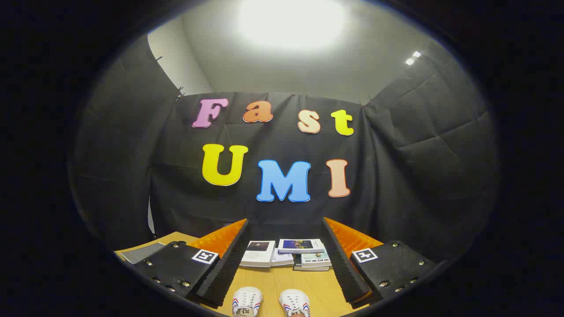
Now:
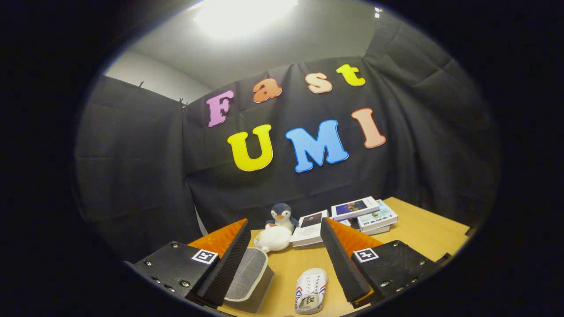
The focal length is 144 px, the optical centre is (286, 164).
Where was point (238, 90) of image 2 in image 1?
[233, 101]
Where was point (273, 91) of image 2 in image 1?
[264, 116]
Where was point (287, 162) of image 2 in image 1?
[251, 188]
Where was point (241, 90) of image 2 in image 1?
[236, 103]
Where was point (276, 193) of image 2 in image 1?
[231, 213]
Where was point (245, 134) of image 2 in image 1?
[221, 147]
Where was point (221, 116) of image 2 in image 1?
[207, 121]
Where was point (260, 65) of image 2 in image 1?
[267, 84]
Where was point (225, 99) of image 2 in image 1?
[218, 106]
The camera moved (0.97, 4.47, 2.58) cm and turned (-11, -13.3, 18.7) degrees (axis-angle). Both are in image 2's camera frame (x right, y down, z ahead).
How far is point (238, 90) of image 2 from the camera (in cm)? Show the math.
Match in image 1: (233, 101)
Lens distortion: too large to triangulate
Depth by eye: about 100.9 cm
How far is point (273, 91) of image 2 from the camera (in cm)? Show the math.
Match in image 1: (264, 116)
Lens distortion: too large to triangulate
Depth by eye: about 95.5 cm
